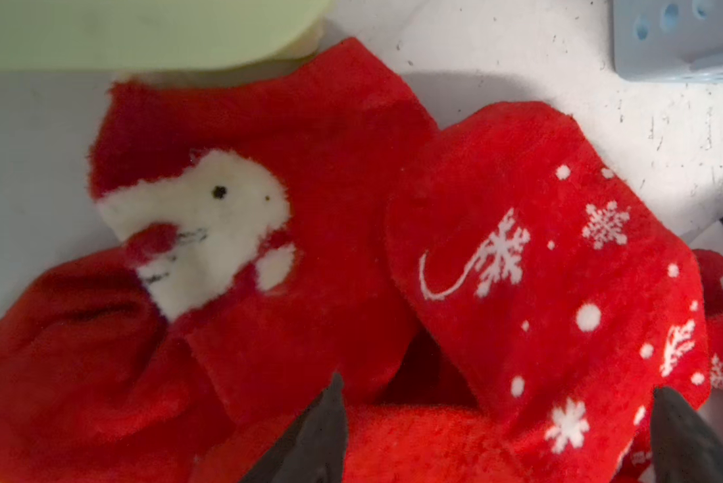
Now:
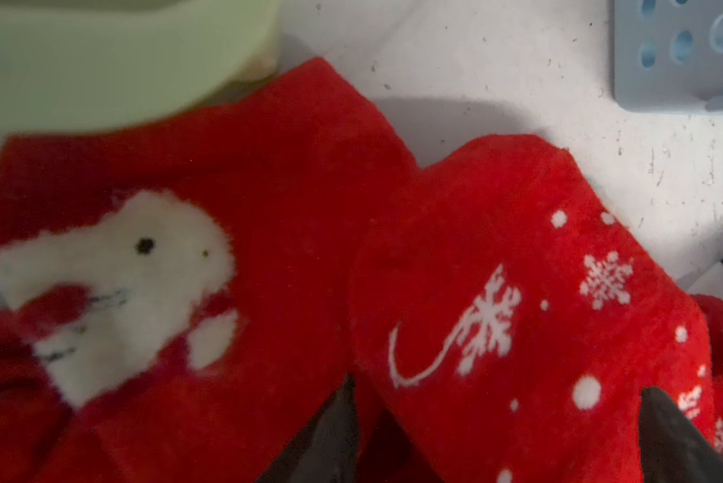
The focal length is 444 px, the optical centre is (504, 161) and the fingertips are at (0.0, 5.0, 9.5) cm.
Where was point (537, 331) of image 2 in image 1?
[544, 265]
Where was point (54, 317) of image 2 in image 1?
[153, 248]
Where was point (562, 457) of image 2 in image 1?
[568, 369]
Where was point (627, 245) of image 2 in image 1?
[625, 196]
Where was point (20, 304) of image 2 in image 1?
[126, 237]
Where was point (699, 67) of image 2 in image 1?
[683, 34]
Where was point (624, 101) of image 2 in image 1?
[624, 72]
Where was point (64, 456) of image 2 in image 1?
[160, 362]
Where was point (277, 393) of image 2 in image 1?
[328, 312]
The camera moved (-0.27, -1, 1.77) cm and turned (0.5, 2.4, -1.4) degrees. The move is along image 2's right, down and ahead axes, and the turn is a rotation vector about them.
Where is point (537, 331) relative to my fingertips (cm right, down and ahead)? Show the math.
Same point in image 1: (544, 265)
Lens distortion: small
Corrected for the turn = (544, 265) rotated by (-0.5, -2.4, 1.4) degrees = (523, 270)
Parallax in y = 270 - 331 = -61 px
Pixels from centre = 270 - 161 = 109 px
Depth = (focal length * move down - pixels from centre * move ahead) / parallax = (444 * (-1) - 109 * 1.77) / (-61) = (-444 - 192.93) / (-61) = -636.93 / (-61) = 10.4 cm
Right of the camera: about 0.8 cm
Down from the camera: about 3.7 cm
From the fingertips = (right, down, depth) - fingertips = (0.8, 3.7, 10.4) - (0.0, 5.0, 9.5) = (0.8, -1.3, 0.9) cm
Would the fingertips close on that exact spot? maybe
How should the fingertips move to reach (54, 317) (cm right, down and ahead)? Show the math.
Same point in image 1: (153, 248)
Lens distortion: small
Corrected for the turn = (153, 248) rotated by (-0.5, -2.4, 1.4) degrees = (119, 246)
Parallax in y = 246 - 317 = -71 px
Pixels from centre = 246 - 161 = 85 px
Depth = (focal length * move down - pixels from centre * move ahead) / parallax = (444 * (-1) - 85 * 1.77) / (-71) = (-444 - 150.45) / (-71) = -594.45 / (-71) = 8.4 cm
Right of the camera = (x - centre x) * depth / focal length = (54 - 504) * 8.4 / 444 = -8.5 cm
Down from the camera = (y - centre y) * depth / focal length = (317 - 161) * 8.4 / 444 = 3.0 cm
From the fingertips = (right, down, depth) - fingertips = (-8.5, 3.0, 8.4) - (0.0, 5.0, 9.5) = (-8.5, -2.0, -1.1) cm
Would the fingertips close on that exact spot? no
